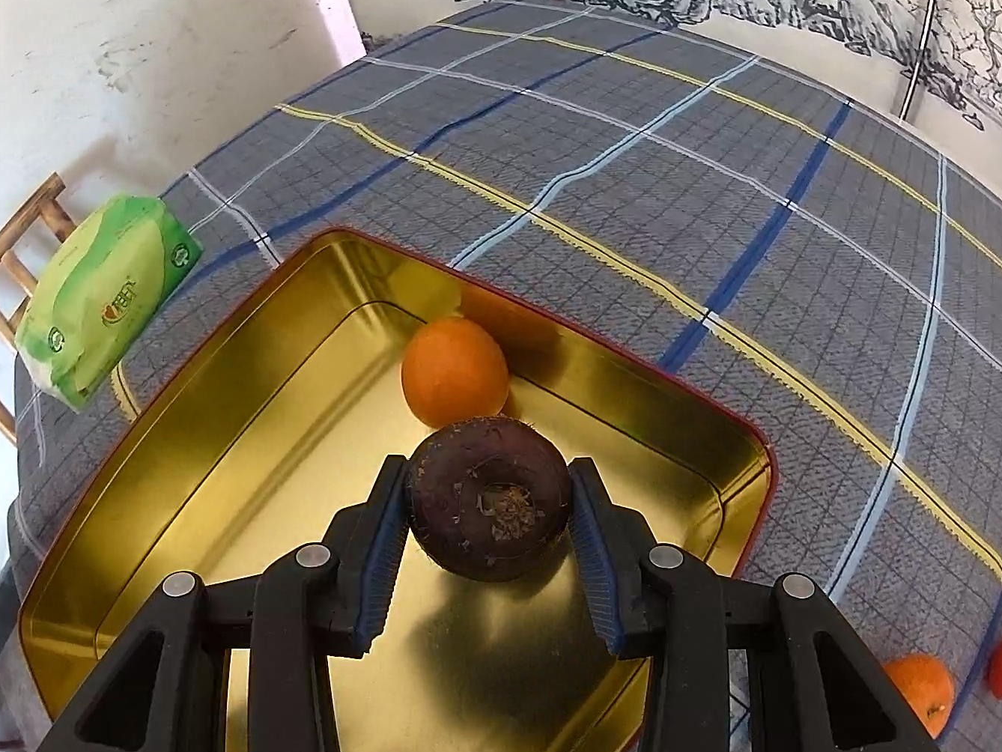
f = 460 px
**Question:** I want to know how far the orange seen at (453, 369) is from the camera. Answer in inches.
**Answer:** Looks like 5.7 in.

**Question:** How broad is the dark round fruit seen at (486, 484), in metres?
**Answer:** Something like 0.038 m.

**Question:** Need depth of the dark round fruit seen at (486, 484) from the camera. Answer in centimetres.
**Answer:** Roughly 10.2 cm.

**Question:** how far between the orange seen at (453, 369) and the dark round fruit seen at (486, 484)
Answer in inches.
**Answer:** The distance is about 2.0 in.

